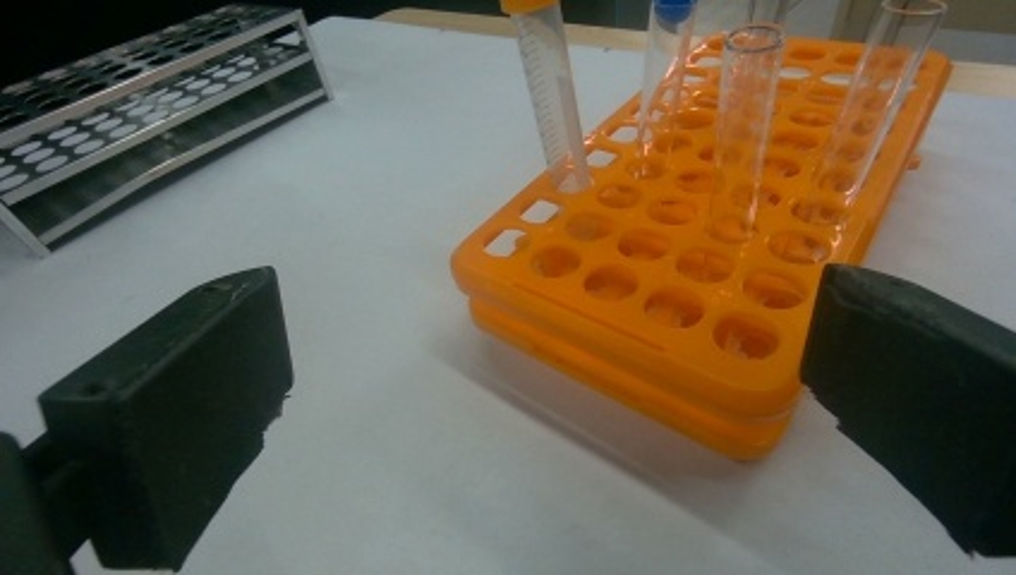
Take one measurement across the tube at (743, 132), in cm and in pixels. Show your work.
Actual span ≈ 1.4 cm
Endpoints: (718, 130), (768, 135)
Apparent span = sqrt((768 - 718)^2 + (135 - 130)^2) = 50 px
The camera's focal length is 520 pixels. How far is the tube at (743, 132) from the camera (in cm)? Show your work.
Depth = focal length * actual span / apparent span = 520 * 1.4 / 50 = 14.6 cm
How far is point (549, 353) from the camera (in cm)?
19.1
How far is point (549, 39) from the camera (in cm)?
17.6
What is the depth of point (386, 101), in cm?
43.1
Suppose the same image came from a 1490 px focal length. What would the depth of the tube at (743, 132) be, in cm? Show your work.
Depth = focal length * actual span / apparent span = 1490 * 1.4 / 50 = 41.7 cm
